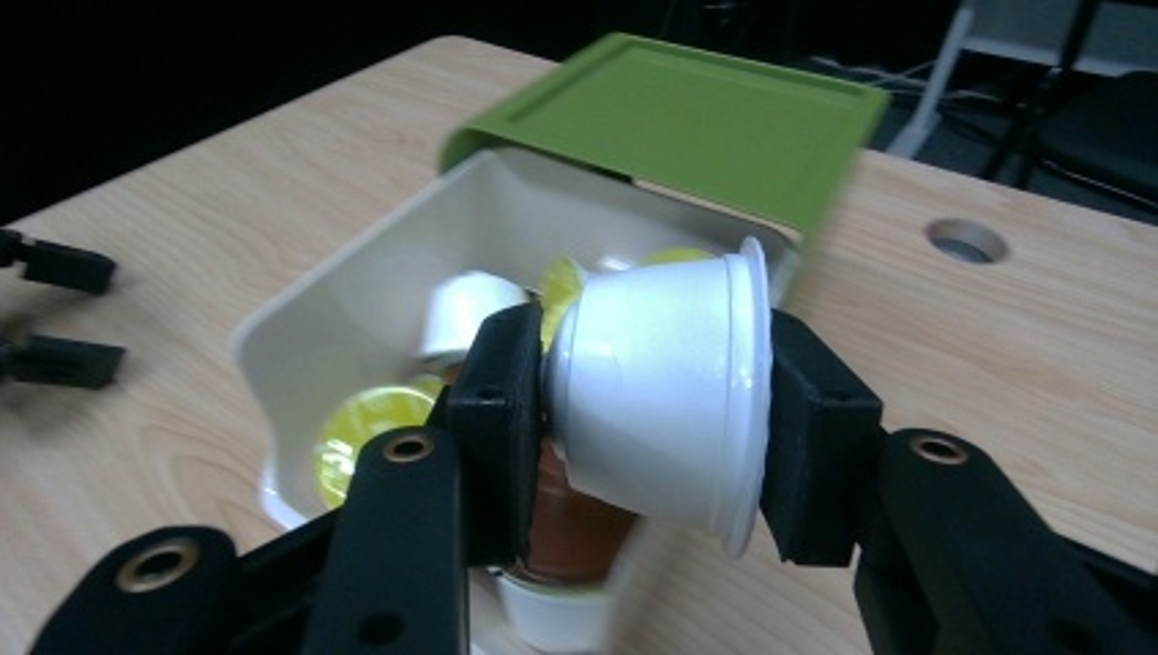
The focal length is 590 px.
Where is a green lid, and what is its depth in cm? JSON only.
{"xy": [684, 115], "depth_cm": 24.3}
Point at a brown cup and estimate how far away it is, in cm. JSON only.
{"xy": [574, 533], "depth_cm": 16.8}
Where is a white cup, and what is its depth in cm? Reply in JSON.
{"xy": [665, 391], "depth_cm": 8.5}
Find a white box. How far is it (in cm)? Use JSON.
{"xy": [307, 320], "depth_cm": 20.0}
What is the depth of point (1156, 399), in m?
0.292
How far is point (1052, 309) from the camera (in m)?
0.338
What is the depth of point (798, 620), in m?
0.223
